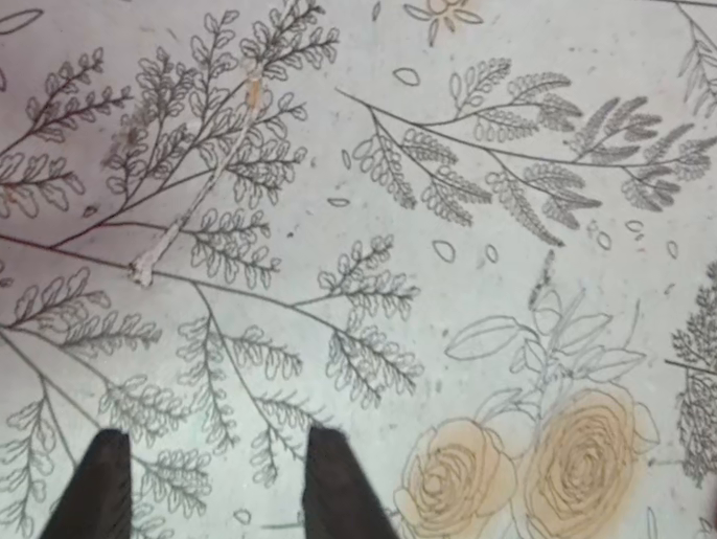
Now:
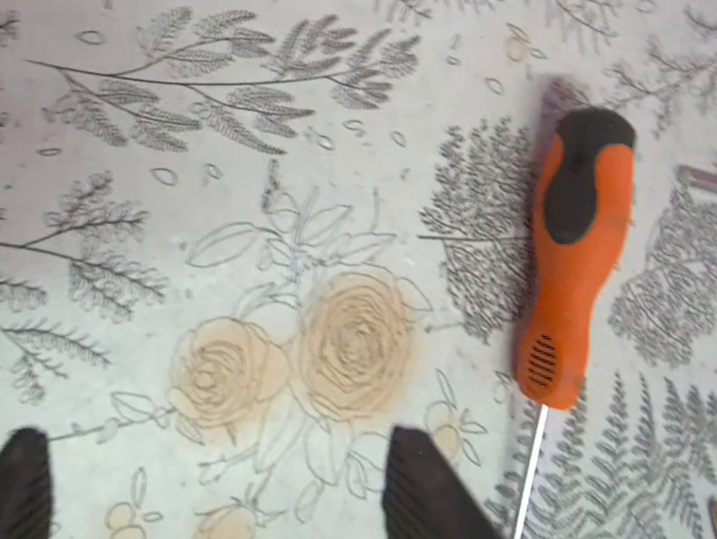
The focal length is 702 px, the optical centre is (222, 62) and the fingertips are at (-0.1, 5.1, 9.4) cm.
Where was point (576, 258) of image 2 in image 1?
out of view
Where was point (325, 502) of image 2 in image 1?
out of view
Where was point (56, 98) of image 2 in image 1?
[358, 141]
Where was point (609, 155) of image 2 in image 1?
out of view
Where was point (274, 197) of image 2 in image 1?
[542, 293]
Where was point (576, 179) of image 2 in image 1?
out of view
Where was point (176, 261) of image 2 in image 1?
[434, 348]
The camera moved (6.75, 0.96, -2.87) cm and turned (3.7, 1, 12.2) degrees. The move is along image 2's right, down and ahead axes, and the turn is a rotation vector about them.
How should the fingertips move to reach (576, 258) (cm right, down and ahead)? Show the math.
In image 1: out of view, so can't triangulate
Estimated depth ≈ 20.7 cm
Right of the camera ≈ 10.5 cm
Down from the camera ≈ 5.4 cm
From the fingertips = (right, down, depth) - fingertips = (10.5, 5.4, 20.7) - (-0.1, 5.1, 9.4) = (10.6, 0.3, 11.3) cm
Between the fingers? no
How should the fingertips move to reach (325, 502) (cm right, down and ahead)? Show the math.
In image 1: out of view, so can't triangulate
Estimated depth ≈ 19.3 cm
Right of the camera ≈ 2.9 cm
Down from the camera ≈ 11.3 cm
From the fingertips = (right, down, depth) - fingertips = (2.9, 11.3, 19.3) - (-0.1, 5.1, 9.4) = (3.0, 6.2, 9.9) cm
Between the fingers? no
